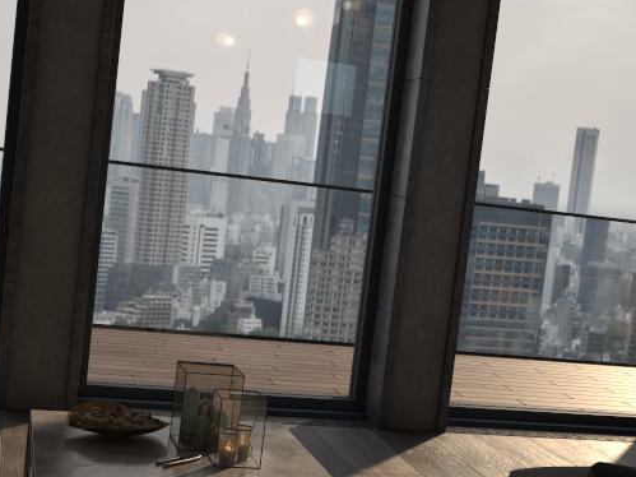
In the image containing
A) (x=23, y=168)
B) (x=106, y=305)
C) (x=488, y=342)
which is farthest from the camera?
(x=488, y=342)

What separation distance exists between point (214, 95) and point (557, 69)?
191 cm

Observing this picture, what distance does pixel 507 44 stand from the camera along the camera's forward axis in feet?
20.1

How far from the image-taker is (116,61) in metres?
5.55

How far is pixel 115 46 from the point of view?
554cm

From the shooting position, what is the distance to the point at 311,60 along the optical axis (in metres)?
5.84

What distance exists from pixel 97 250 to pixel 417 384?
5.84 feet

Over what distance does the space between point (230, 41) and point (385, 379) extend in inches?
74.6

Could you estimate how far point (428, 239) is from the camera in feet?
19.0

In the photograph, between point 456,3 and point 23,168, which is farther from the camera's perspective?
point 456,3

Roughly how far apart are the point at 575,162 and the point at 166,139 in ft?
7.47

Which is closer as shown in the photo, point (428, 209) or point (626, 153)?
point (428, 209)

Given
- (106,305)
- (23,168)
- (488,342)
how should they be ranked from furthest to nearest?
(488,342) > (106,305) > (23,168)

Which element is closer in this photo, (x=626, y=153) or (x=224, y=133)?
(x=224, y=133)

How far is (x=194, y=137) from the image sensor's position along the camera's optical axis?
5720 mm

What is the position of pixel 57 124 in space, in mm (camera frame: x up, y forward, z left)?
(530, 5282, 1211)

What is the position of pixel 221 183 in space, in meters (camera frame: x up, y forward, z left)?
(0.28, 5.77, 0.49)

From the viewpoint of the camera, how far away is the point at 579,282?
6.35 m

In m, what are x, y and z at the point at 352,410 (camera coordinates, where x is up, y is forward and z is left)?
(-0.92, 6.02, -0.19)

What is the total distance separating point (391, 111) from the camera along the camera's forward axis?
5.93 meters

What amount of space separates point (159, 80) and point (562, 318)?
8.51 ft

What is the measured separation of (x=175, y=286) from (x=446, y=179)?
150 cm

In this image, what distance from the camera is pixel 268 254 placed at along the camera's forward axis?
5869 mm
